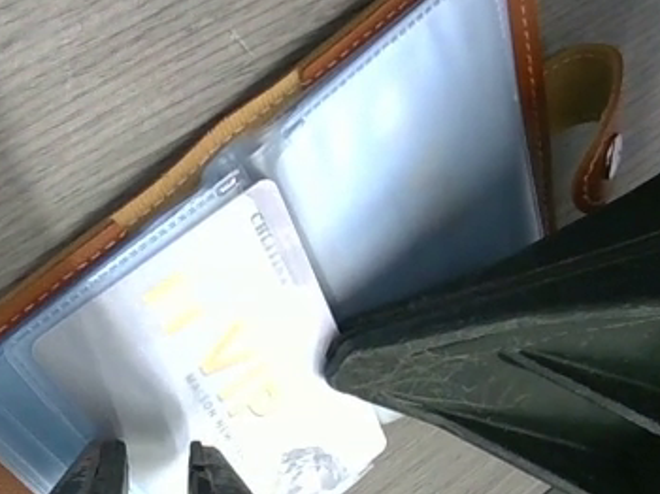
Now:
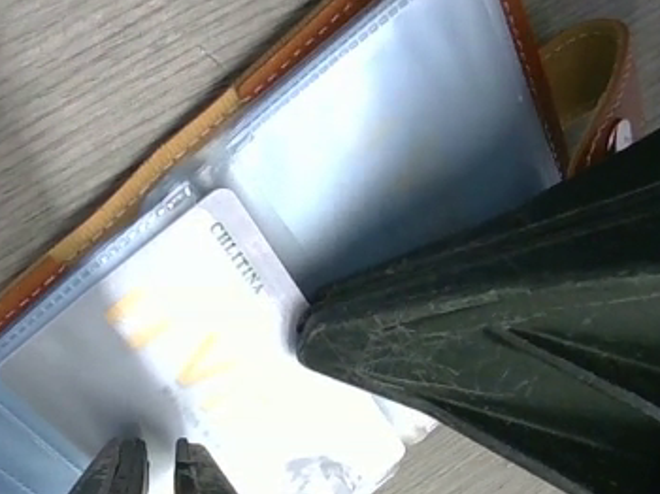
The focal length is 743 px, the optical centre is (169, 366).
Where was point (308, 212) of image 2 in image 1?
[319, 197]
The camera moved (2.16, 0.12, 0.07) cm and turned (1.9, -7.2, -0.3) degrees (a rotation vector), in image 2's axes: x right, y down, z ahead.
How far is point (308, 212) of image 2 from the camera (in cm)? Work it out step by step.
Same point in image 1: (319, 197)
Lens distortion: small
Without the rotation = (319, 197) rotated by (-1.9, 7.2, 0.3) degrees = (419, 219)
Disparity in x = 419 − 308 = 111 px
Pixels from centre = 419 − 169 = 250 px
Depth = (focal length × move right − pixels from centre × move ahead) / disparity = (743 × 2.16 − 250 × 0.07) / 111 = (1604.88 − 17.5) / 111 = 1587.38 / 111 = 14.3 cm
